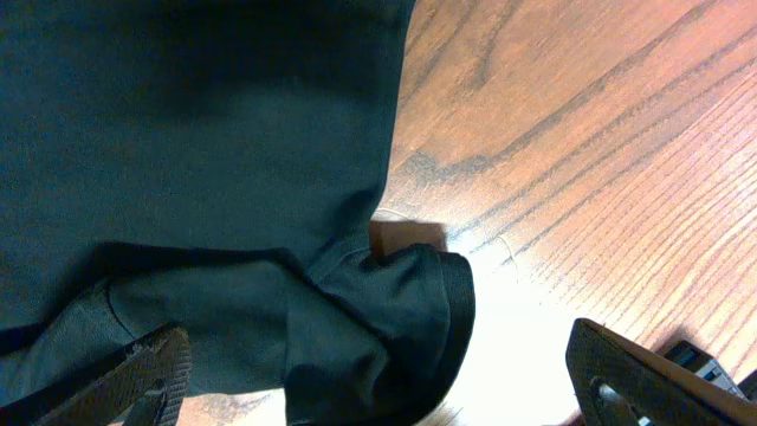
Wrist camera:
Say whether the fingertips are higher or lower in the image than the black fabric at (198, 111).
lower
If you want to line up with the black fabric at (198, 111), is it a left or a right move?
left
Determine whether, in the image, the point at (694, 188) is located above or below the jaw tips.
above
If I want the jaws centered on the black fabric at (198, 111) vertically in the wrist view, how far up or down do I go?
up by 39 millimeters
